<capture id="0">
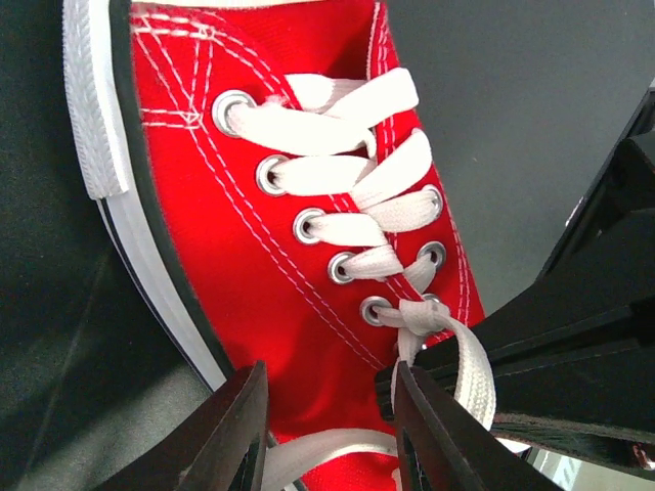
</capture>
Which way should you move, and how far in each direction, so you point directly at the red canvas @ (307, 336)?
7 mm left / 3 mm up
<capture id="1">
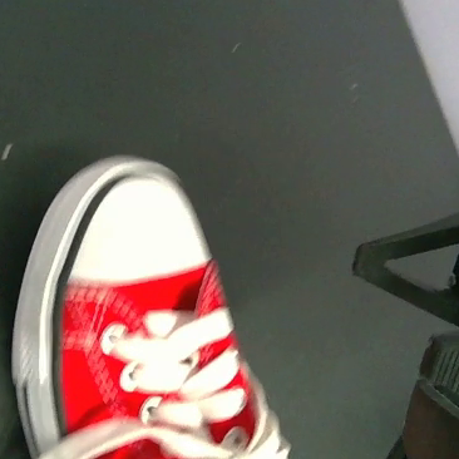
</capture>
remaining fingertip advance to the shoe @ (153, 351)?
75 mm
